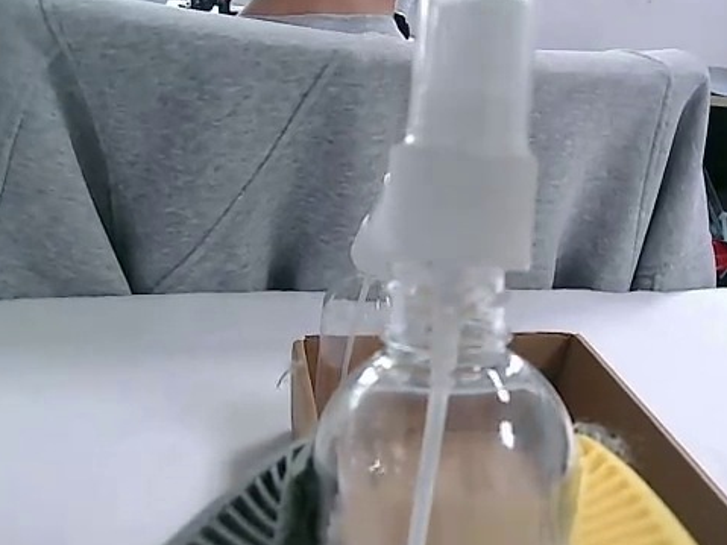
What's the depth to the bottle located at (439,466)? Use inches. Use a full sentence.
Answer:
The bottle located at (439,466) has a depth from the camera of 4.0 inches.
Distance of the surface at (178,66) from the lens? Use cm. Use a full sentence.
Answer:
The surface at (178,66) is at a depth of 46.0 centimetres.
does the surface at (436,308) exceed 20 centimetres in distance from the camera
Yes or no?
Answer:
no
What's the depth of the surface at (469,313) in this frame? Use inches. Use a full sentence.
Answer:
From where the picture was taken, the surface at (469,313) is about 3.9 inches away.
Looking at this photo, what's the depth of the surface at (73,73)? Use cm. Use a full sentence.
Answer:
The surface at (73,73) lies at roughly 46.2 centimetres from the camera.
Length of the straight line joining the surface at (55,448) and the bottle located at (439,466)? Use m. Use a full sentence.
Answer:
The Euclidean distance from the surface at (55,448) to the bottle located at (439,466) measures 0.314 metres.
